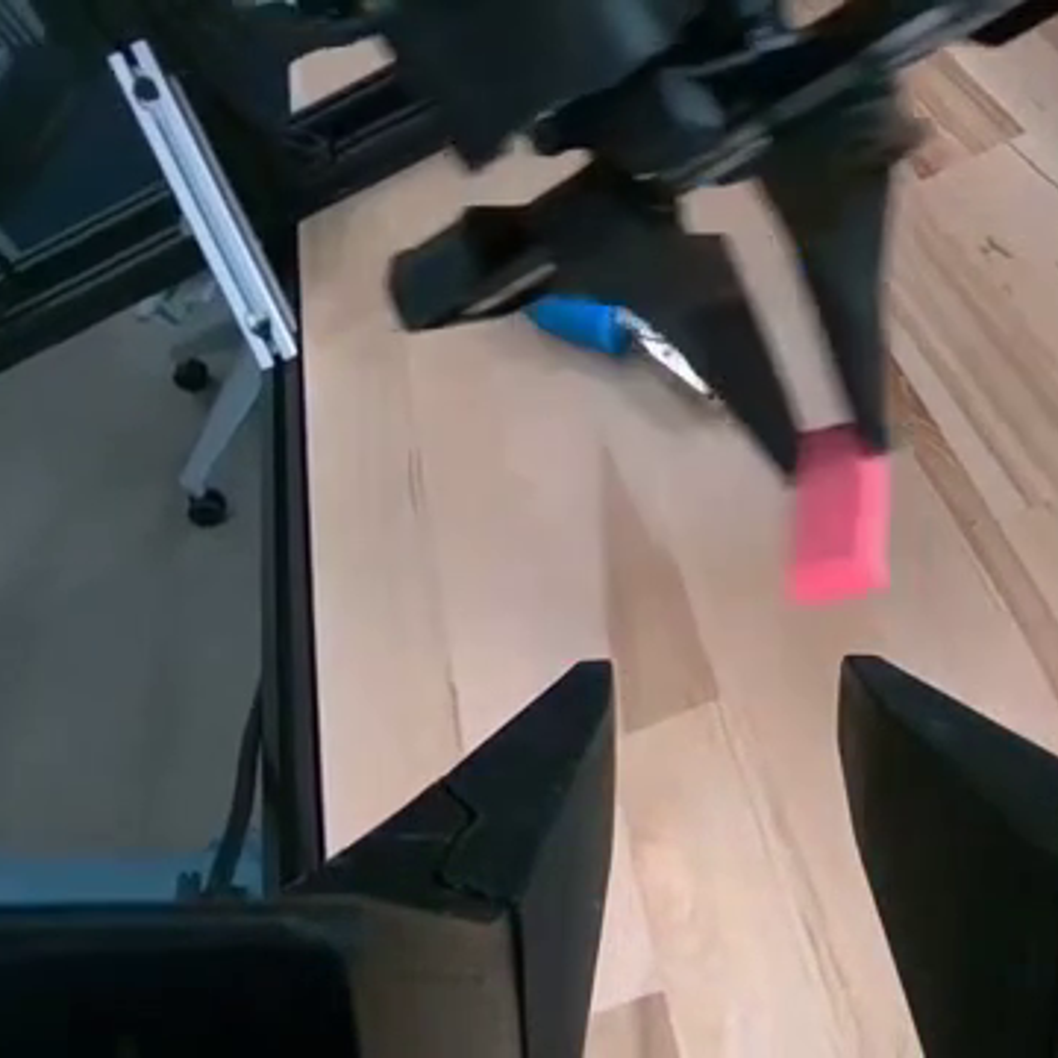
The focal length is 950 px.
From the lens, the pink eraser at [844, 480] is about 22.9 cm away.
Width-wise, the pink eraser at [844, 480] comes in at 2.2 cm.
